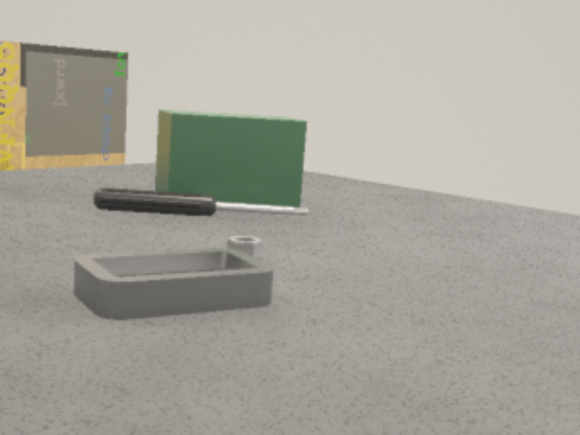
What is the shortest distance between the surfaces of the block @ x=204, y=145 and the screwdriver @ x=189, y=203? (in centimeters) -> 0.9
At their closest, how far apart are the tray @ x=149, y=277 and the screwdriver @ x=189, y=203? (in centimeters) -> 15.3
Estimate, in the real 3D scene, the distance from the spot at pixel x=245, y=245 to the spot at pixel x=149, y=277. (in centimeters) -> 11.2
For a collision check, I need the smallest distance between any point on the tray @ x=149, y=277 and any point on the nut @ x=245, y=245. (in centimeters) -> 4.6
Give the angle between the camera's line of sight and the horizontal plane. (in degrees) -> 10
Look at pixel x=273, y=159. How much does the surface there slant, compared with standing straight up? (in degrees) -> 0
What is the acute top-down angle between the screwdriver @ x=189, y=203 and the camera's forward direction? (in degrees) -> 85
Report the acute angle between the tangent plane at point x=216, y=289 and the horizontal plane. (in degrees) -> 90
